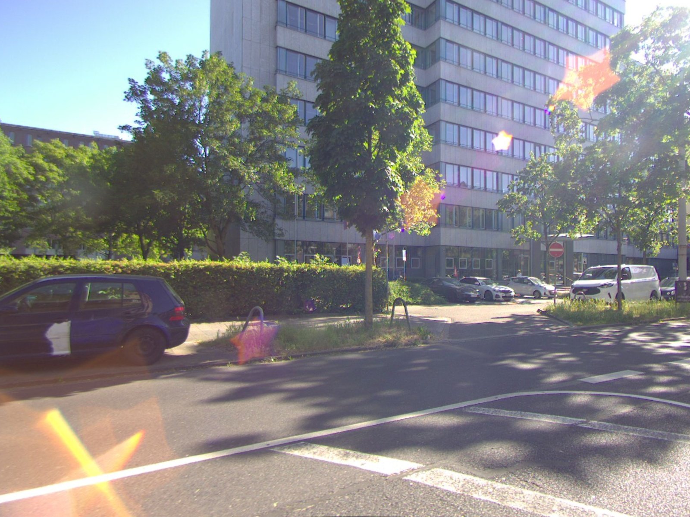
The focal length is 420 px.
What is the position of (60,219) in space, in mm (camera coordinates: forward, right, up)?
(41876, -27395, 3609)

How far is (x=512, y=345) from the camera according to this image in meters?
8.50

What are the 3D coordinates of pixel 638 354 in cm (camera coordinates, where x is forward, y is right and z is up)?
(731, 516, -163)

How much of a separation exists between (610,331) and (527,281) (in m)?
20.7

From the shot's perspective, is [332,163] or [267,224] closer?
[332,163]

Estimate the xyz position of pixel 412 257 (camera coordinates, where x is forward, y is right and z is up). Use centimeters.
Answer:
(4343, 702, 6)

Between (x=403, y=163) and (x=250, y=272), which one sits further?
(x=250, y=272)

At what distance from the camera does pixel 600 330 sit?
10917 millimetres

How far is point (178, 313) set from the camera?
760 centimetres

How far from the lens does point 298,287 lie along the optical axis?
44.8 feet

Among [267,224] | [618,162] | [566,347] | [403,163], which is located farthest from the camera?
[267,224]

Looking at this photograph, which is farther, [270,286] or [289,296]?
[289,296]

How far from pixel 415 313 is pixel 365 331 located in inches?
219

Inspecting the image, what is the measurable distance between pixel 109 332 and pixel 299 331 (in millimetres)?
3543

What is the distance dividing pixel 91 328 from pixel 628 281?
20.5 meters

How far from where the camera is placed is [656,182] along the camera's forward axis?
15.0 meters

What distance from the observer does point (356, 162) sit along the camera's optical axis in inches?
358

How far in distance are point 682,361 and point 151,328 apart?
28.7 ft

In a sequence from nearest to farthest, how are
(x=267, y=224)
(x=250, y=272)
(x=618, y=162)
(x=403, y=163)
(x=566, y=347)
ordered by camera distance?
(x=566, y=347)
(x=403, y=163)
(x=250, y=272)
(x=618, y=162)
(x=267, y=224)

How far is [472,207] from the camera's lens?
4200 cm

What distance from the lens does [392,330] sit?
375 inches

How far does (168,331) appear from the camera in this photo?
7.28 m

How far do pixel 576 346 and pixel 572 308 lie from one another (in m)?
6.98
